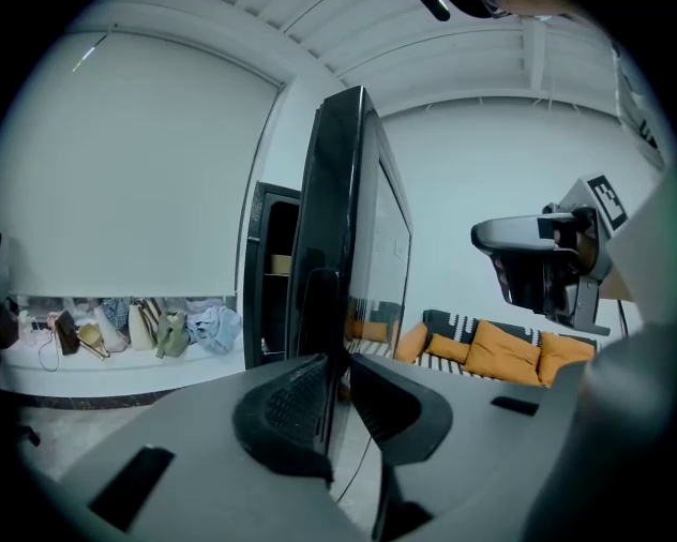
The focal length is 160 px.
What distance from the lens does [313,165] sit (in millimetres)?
100

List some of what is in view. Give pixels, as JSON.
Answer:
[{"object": "open cabinet", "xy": [269, 287]}]

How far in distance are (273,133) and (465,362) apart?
2.004 meters

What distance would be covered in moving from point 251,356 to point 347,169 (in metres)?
0.338

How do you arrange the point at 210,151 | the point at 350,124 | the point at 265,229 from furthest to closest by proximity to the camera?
the point at 210,151, the point at 265,229, the point at 350,124

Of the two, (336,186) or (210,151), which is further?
(210,151)

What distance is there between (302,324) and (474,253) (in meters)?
1.429

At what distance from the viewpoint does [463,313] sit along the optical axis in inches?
41.21

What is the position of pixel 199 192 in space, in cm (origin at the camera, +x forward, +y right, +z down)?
(80.4, -91.1, -52.2)

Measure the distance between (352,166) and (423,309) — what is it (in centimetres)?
140.3

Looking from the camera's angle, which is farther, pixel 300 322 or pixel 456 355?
pixel 456 355

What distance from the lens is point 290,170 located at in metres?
1.057

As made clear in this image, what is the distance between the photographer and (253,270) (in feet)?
0.869

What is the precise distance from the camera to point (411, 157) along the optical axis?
1329 mm

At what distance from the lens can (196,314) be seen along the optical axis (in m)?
0.997

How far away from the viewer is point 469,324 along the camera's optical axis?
958 millimetres

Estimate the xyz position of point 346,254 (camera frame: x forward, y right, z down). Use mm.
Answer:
(98, 5, -10)

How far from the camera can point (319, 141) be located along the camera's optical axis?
0.321 feet
